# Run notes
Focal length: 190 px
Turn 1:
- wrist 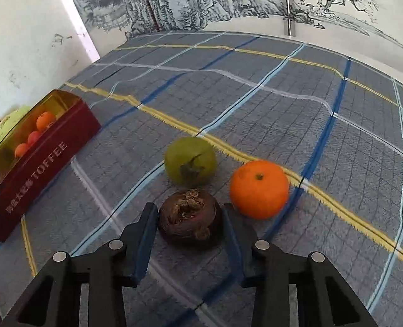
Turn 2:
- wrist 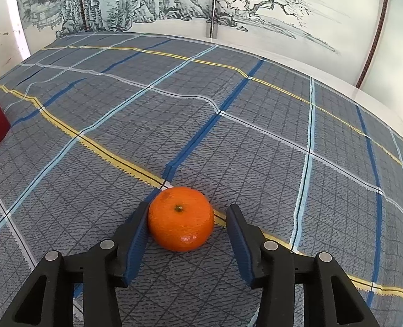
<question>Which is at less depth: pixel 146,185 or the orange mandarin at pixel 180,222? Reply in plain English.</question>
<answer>Comparing how far pixel 146,185 and the orange mandarin at pixel 180,222 are from the camera, the nearer is the orange mandarin at pixel 180,222.</answer>
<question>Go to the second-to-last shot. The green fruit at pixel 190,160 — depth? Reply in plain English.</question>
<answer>The green fruit at pixel 190,160 appears at a camera distance of 127mm.</answer>
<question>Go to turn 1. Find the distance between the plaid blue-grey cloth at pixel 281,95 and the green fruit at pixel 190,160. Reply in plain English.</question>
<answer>Taking depth into account, the plaid blue-grey cloth at pixel 281,95 and the green fruit at pixel 190,160 are 146mm apart.</answer>
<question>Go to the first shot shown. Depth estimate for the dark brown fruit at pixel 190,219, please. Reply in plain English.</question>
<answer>The dark brown fruit at pixel 190,219 sits 108mm from the camera.</answer>
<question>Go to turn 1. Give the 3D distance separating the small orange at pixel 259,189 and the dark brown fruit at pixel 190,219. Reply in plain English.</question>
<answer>The vector from the small orange at pixel 259,189 to the dark brown fruit at pixel 190,219 has a length of 43mm.</answer>
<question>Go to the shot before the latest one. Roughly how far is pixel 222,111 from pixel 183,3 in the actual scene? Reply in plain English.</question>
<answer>The vector from pixel 222,111 to pixel 183,3 has a length of 579mm.</answer>
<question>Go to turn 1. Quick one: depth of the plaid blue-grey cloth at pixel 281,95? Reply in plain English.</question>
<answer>The image puts the plaid blue-grey cloth at pixel 281,95 at a depth of 200mm.</answer>
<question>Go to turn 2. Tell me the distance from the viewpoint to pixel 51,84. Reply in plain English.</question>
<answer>The range from the camera to pixel 51,84 is 219mm.</answer>
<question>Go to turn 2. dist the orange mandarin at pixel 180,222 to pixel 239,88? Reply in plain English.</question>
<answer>From the orange mandarin at pixel 180,222 to pixel 239,88 it is 198mm.</answer>
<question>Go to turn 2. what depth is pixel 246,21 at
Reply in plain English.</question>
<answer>The camera depth at pixel 246,21 is 429mm.</answer>
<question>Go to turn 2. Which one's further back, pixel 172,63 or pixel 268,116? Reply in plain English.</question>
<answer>For pixel 172,63 versus pixel 268,116, the deeper object is pixel 172,63.</answer>
